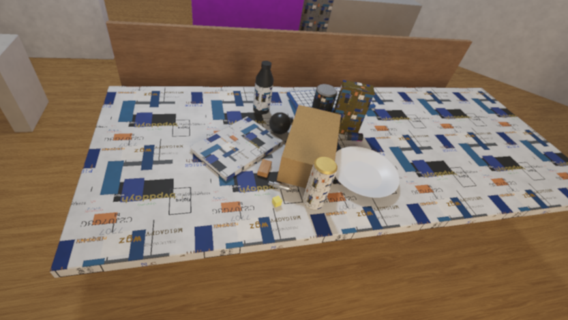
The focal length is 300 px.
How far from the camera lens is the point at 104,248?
0.593m

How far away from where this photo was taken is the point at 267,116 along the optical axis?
3.209 ft

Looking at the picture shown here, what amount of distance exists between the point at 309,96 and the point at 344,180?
15.33 inches

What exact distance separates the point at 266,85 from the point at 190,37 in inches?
16.36

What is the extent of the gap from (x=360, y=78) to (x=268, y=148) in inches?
30.30

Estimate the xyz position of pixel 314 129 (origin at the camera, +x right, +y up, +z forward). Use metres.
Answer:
(0.081, 0.083, 0.821)

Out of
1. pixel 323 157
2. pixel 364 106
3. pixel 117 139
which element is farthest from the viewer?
pixel 364 106

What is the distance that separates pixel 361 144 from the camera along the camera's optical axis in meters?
0.947

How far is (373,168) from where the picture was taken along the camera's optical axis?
2.854ft

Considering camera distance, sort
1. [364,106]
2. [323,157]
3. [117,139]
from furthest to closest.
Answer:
[364,106]
[117,139]
[323,157]

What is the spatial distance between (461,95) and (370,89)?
0.655 m

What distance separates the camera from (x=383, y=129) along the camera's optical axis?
1019mm

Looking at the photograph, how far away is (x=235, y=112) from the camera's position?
38.03 inches

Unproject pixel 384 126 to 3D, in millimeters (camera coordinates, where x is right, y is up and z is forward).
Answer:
(343, 114, 1035)

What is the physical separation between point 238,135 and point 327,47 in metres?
0.636

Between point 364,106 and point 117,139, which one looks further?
point 364,106

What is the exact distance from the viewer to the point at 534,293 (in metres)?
1.396

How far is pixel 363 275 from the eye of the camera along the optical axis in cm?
133.2

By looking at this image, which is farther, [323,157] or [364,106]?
[364,106]

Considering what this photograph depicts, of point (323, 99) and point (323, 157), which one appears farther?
point (323, 99)

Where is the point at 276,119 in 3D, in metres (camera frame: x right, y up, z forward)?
(-0.022, 0.119, 0.876)

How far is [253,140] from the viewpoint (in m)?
0.864

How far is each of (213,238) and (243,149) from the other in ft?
0.902
